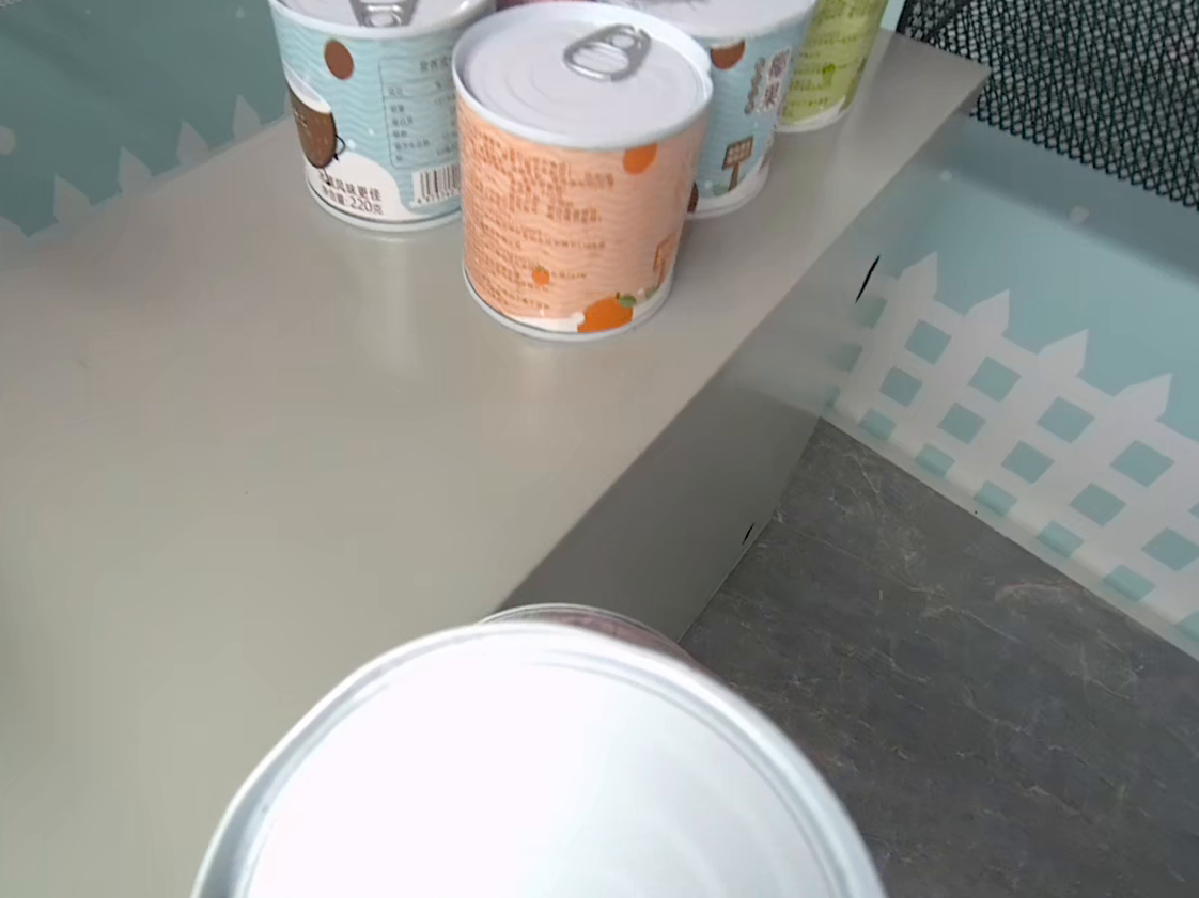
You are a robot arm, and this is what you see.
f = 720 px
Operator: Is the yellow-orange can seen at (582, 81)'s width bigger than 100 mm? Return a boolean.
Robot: False
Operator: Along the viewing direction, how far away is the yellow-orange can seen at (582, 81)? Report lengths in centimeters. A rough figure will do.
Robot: 21
